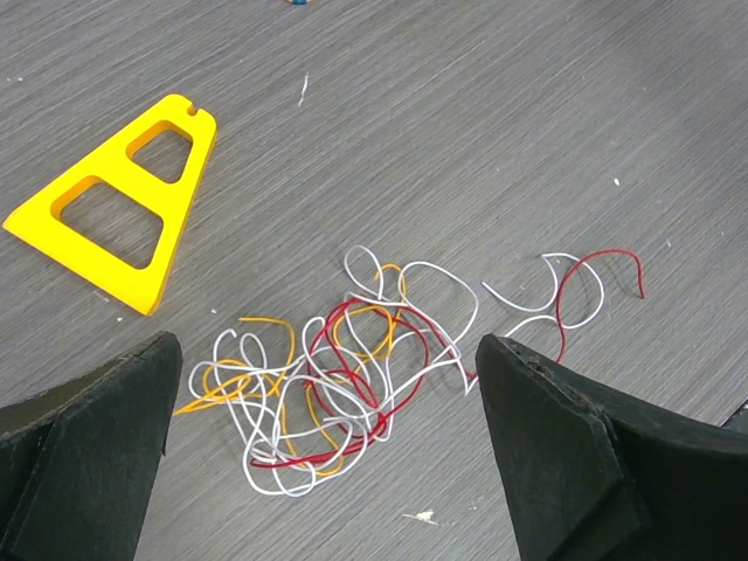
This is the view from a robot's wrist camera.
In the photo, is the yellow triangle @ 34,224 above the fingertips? yes
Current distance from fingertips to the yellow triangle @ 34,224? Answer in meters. 0.229m
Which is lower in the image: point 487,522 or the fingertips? point 487,522
